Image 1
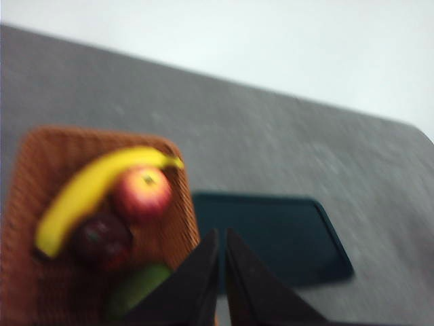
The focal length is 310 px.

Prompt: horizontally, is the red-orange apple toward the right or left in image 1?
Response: left

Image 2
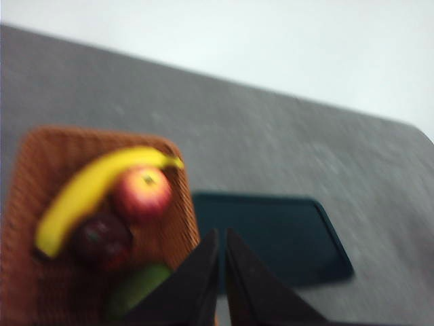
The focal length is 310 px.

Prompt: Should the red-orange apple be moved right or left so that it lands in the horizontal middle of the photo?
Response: right

